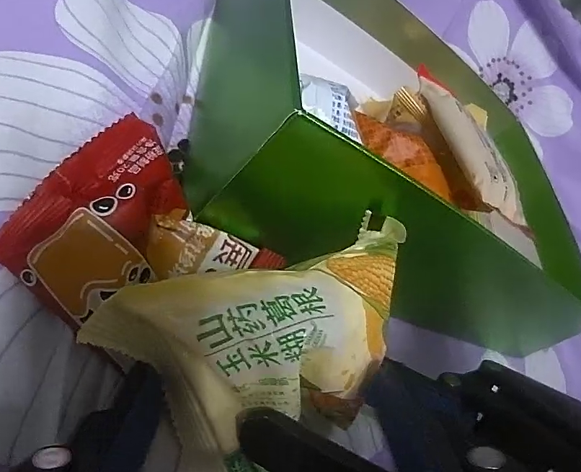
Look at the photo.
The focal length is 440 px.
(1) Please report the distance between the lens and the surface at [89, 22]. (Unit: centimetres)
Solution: 16.5
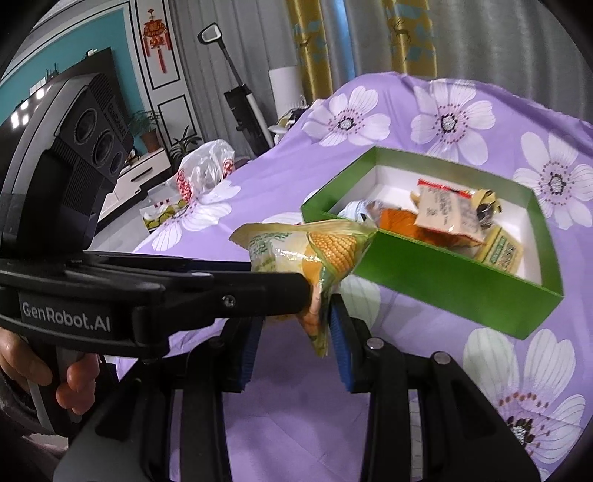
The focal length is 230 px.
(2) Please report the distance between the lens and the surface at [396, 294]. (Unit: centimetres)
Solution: 20.4
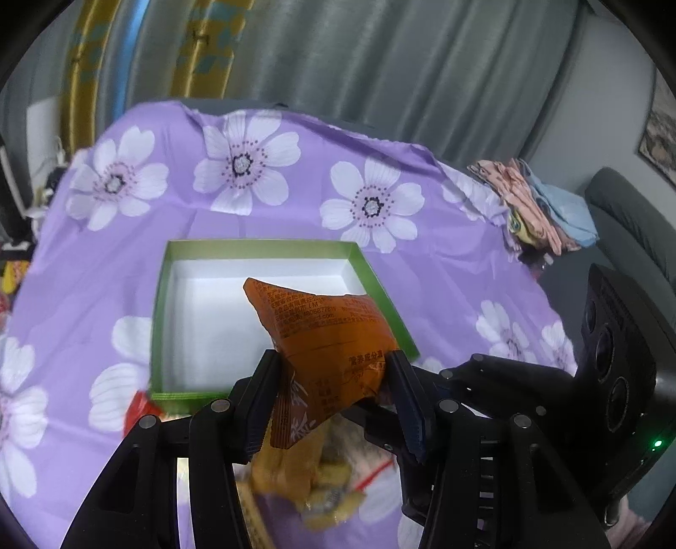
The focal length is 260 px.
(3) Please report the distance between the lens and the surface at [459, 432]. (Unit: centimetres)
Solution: 6.2
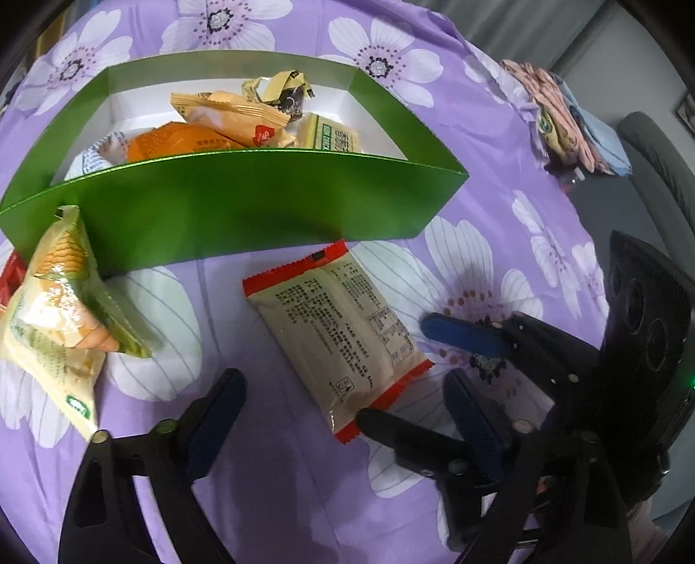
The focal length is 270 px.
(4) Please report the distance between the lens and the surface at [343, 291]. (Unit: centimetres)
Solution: 14.1
